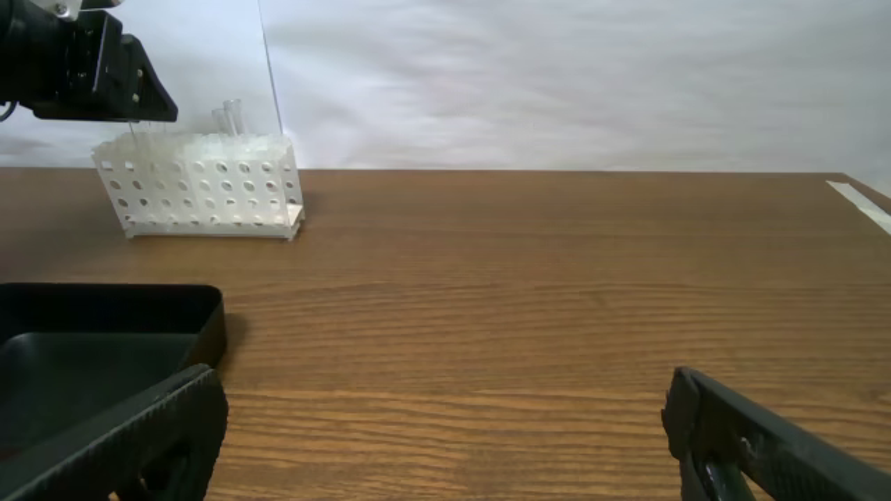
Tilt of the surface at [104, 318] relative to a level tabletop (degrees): 79
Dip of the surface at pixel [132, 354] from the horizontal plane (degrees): 0
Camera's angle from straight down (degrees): 57
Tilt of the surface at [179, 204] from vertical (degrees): 3
